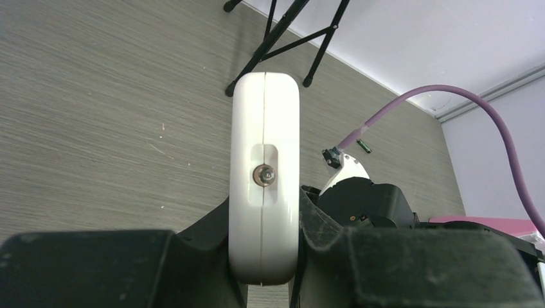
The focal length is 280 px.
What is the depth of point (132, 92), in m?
0.40
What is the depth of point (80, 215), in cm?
31.1
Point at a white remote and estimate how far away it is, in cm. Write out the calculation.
Location: (265, 141)
Endpoints: (262, 284), (266, 73)
Size in pixels = sqrt((266 - 262)**2 + (284 - 73)**2) = 211 px
Actual size ~ 5.8 cm
Distance = focal length * actual size / size in pixels = 280 * 5.8 / 211 = 7.7 cm
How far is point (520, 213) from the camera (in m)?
0.72
